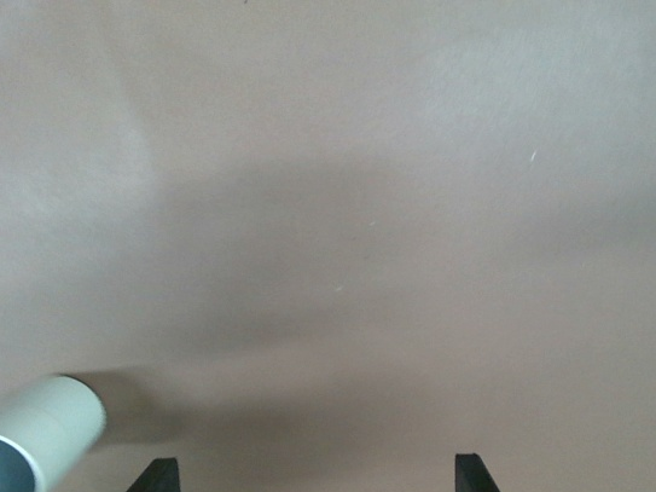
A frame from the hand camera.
fingertips to the cup, forward component along the gripper's axis only?
168 mm
In which direction and by how much should the end effector translate sideways to align with the cup?
left 223 mm
